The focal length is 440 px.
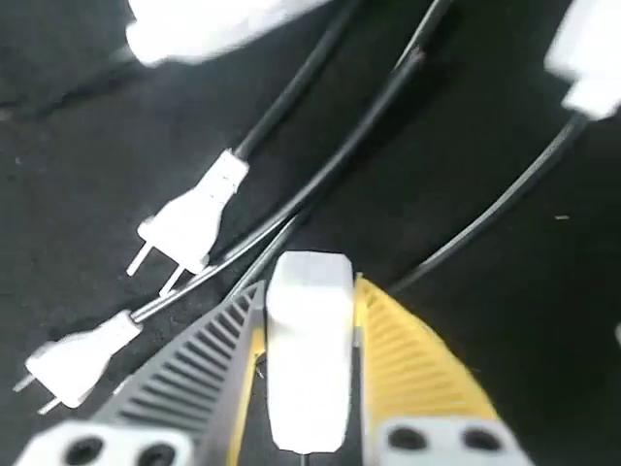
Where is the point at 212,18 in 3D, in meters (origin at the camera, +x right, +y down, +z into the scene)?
(-0.022, -0.051, 0.109)

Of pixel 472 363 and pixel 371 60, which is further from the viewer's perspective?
pixel 472 363

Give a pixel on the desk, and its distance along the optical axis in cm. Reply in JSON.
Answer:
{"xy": [543, 369], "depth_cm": 15.9}

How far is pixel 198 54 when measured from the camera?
12.5 centimetres

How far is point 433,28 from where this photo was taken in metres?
0.129

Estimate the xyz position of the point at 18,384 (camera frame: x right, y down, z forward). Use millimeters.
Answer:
(-108, 60, 169)

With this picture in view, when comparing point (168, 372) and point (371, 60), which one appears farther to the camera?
point (371, 60)

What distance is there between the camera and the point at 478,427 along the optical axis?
0.073m

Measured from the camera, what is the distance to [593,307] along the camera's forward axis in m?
0.151

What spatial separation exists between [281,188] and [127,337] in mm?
74

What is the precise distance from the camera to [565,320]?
6.03 inches

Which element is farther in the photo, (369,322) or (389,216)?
(389,216)

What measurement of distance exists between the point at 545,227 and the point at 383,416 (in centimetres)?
9.7

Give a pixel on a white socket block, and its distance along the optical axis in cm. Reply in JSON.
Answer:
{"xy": [309, 389], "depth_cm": 11.9}

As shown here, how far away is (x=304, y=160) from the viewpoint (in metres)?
0.141

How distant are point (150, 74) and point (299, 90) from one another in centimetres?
4.6

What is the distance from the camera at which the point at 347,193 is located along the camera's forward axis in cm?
14.3

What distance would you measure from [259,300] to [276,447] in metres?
0.090

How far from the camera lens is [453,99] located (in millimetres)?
134
